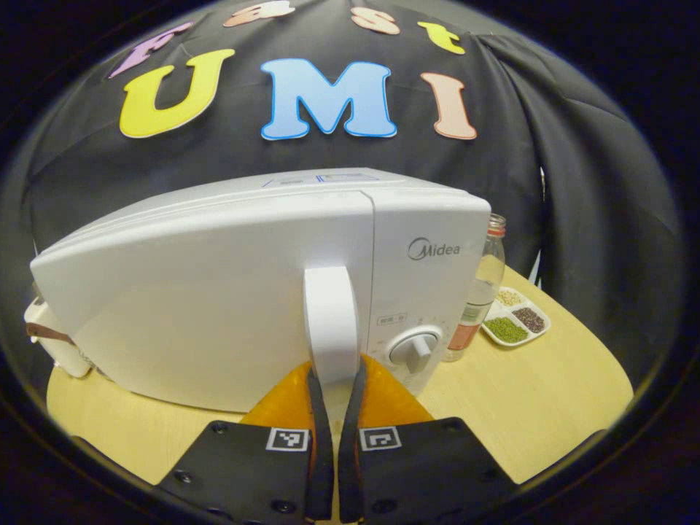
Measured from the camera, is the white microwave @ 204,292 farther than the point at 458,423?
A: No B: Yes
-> B
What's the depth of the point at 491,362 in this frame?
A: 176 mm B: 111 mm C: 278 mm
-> C
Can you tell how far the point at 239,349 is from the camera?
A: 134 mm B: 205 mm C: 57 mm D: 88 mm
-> A
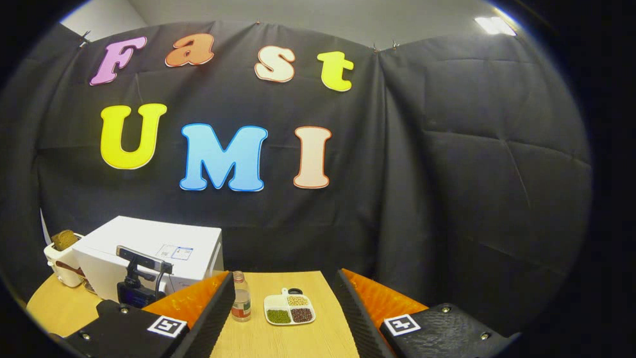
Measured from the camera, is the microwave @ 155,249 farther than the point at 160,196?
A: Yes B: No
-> B
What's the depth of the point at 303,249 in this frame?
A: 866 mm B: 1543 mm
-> A
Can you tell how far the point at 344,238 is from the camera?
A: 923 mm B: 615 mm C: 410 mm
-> A
